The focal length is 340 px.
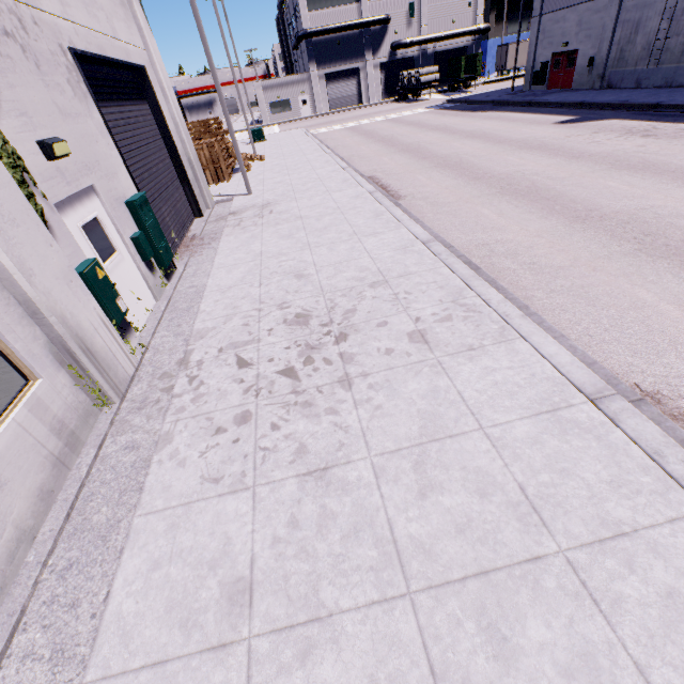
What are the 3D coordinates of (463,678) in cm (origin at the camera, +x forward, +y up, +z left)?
(223, -220, -79)

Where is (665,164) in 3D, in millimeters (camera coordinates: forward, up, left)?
(10297, 5358, -9734)

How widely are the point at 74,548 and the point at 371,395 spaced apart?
352cm

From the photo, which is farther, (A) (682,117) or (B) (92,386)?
(A) (682,117)

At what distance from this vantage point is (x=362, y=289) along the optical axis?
654 centimetres

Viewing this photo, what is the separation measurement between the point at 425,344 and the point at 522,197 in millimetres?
7688

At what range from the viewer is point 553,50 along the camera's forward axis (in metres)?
27.2

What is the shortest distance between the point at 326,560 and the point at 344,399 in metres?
1.84

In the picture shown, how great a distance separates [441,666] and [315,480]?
5.64 feet

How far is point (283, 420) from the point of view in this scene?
4.23m

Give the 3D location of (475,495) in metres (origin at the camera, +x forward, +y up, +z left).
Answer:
(3.15, -1.41, -1.23)

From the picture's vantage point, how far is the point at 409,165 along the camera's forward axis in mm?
15469

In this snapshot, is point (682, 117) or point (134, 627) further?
point (682, 117)

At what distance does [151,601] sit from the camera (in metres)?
2.87

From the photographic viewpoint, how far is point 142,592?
2934 mm

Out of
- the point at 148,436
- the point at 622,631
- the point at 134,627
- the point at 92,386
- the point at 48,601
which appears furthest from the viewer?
the point at 92,386

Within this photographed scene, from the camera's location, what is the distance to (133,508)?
3754 mm

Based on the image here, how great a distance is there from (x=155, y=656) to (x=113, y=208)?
7132 mm

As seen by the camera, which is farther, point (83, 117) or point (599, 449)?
point (83, 117)

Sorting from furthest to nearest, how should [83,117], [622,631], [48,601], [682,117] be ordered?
[682,117] → [83,117] → [48,601] → [622,631]

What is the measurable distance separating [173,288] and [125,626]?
22.6 ft

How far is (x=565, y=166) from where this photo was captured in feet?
38.3

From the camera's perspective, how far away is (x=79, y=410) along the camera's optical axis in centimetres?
458
